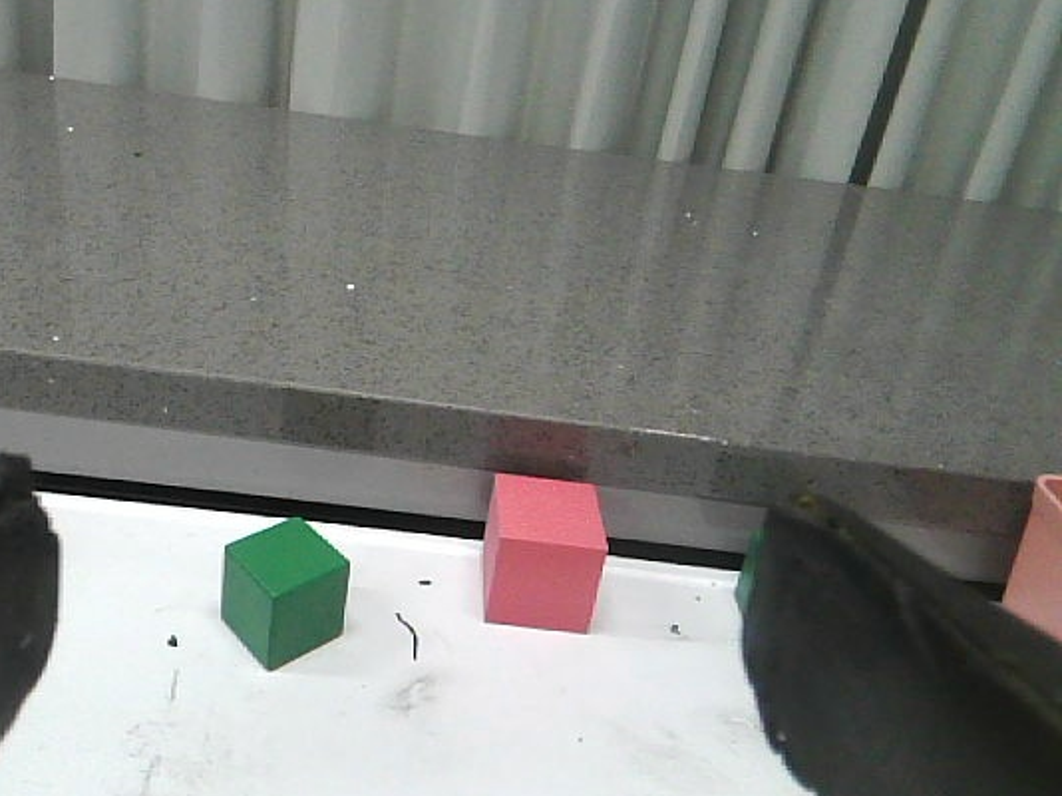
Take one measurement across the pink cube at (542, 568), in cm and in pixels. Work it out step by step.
True span: about 8.1 cm
Opposite edges: (535, 625), (553, 481)
Apparent span = sqrt((553 - 535)^2 + (625 - 481)^2) = 145 px
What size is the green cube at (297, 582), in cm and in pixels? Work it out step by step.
True span: about 7.2 cm
Opposite edges: (226, 620), (344, 558)
Apparent span = sqrt((344 - 226)^2 + (620 - 558)^2) = 133 px
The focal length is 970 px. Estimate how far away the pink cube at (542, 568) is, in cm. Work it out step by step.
Depth = focal length * true span / apparent span = 970 * 8.1 / 145 = 54.2 cm
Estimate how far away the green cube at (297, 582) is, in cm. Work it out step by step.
Depth = focal length * true span / apparent span = 970 * 7.2 / 133 = 52.5 cm
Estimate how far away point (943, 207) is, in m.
1.097
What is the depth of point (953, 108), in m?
1.107
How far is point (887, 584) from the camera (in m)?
0.079
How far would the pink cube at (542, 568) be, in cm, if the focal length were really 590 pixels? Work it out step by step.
Depth = focal length * true span / apparent span = 590 * 8.1 / 145 = 33.0 cm
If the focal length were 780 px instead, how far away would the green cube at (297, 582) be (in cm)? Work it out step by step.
Depth = focal length * true span / apparent span = 780 * 7.2 / 133 = 42.2 cm
